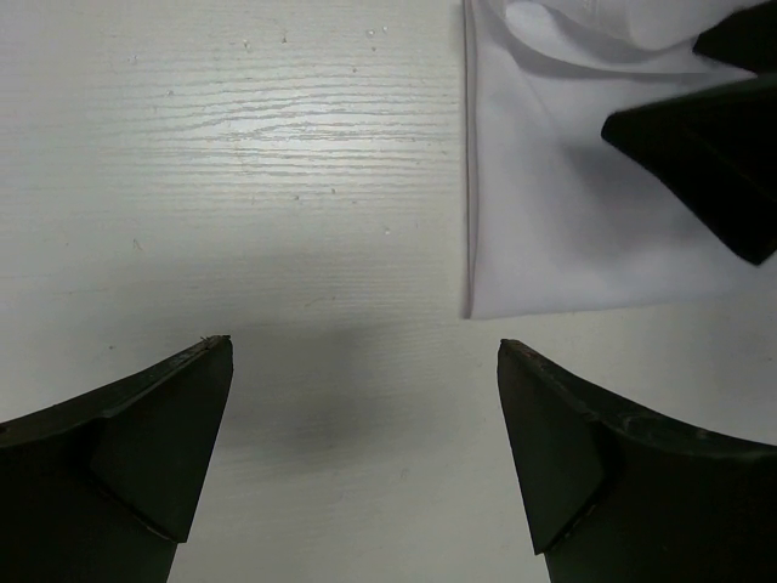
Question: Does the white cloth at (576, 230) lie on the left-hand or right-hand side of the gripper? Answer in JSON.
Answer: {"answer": "right"}

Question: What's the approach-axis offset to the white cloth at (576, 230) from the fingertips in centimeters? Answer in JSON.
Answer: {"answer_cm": 12.1}

